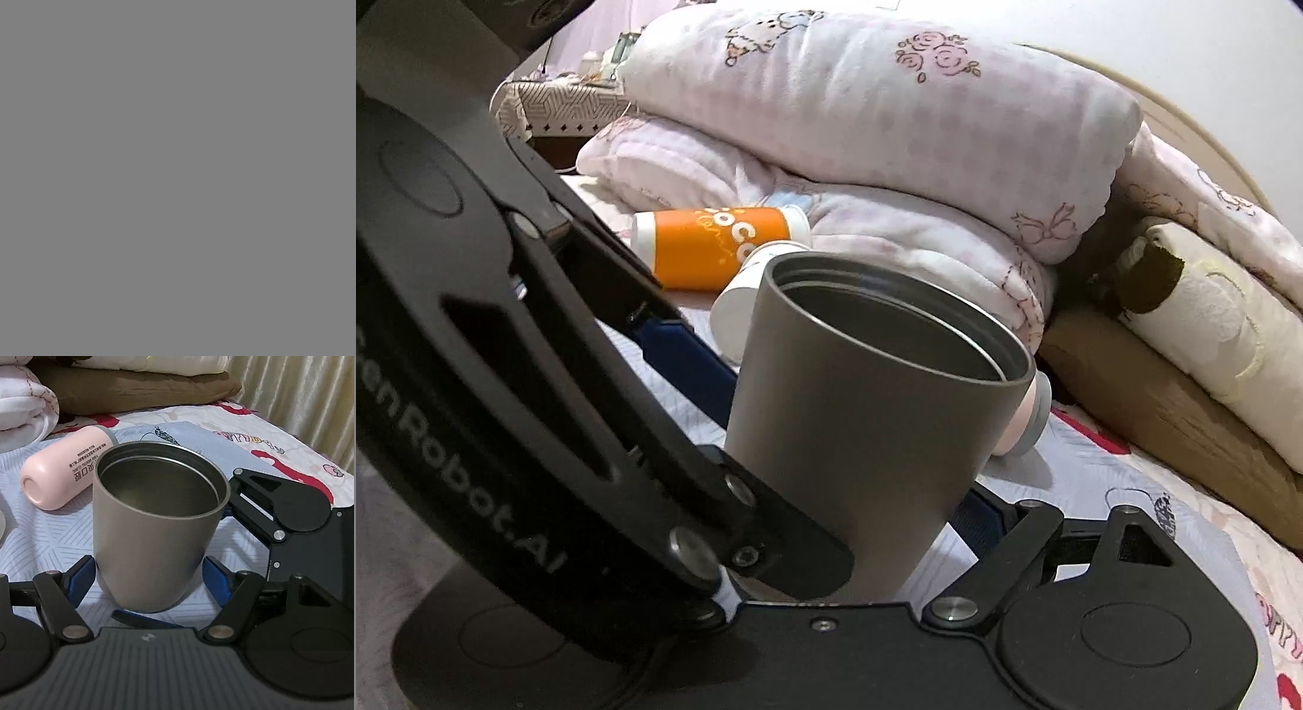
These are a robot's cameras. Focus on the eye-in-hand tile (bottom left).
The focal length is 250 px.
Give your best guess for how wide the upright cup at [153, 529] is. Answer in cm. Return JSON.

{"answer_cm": 6.3}

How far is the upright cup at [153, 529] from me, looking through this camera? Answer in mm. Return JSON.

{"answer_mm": 108}

